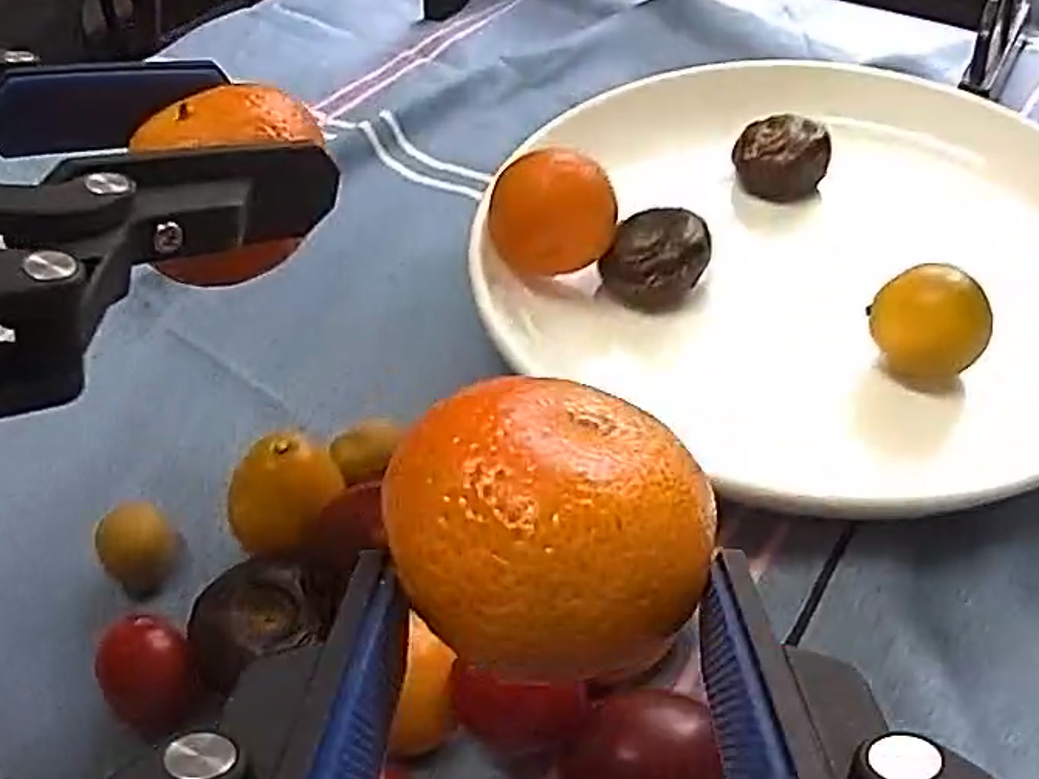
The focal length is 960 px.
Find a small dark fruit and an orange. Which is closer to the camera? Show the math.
Small dark fruit: pixel (785, 152), depth ≈ 37.6 cm
Orange: pixel (545, 516), depth ≈ 10.9 cm
Compare the depths: 10.9 < 37.6
Answer: orange
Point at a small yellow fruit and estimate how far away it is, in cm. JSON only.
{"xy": [932, 321], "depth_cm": 28.2}
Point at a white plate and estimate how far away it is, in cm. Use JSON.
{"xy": [761, 369], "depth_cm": 31.6}
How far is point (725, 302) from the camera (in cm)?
34.2
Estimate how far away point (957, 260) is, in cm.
35.0
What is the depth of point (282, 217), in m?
0.166
